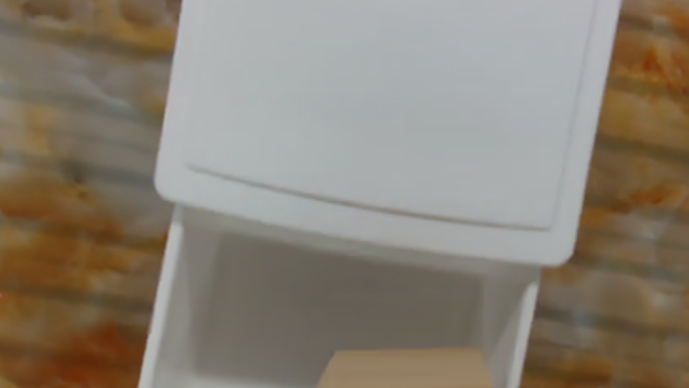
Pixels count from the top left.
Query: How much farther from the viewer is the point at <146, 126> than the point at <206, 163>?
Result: 20cm
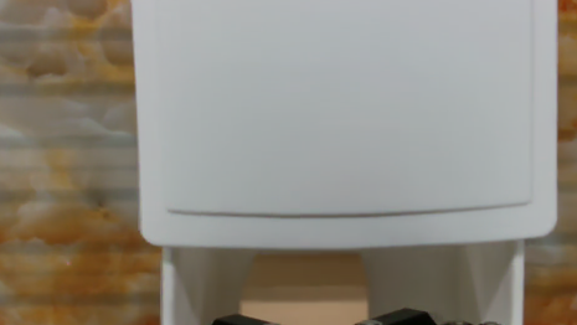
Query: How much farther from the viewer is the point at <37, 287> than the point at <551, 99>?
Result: 22cm
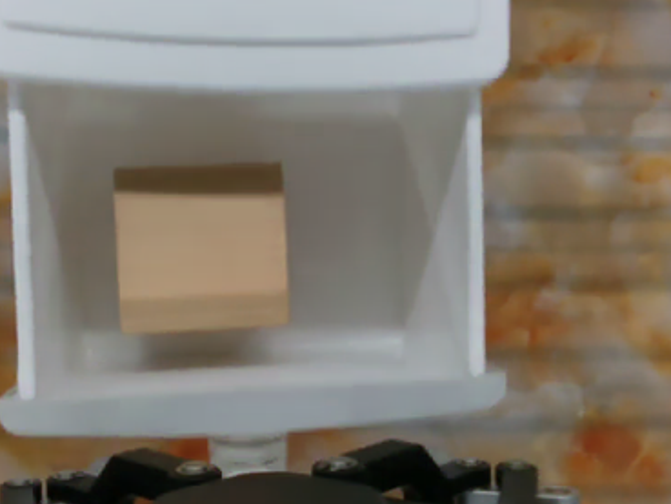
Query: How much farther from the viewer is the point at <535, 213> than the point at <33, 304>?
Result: 21cm
